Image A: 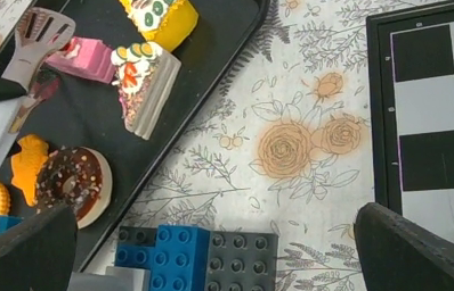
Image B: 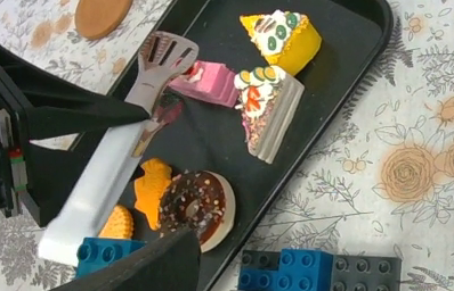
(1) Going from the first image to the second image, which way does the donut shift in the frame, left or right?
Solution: Right
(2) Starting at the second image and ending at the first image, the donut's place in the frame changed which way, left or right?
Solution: Left
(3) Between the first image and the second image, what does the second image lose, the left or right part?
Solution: Right
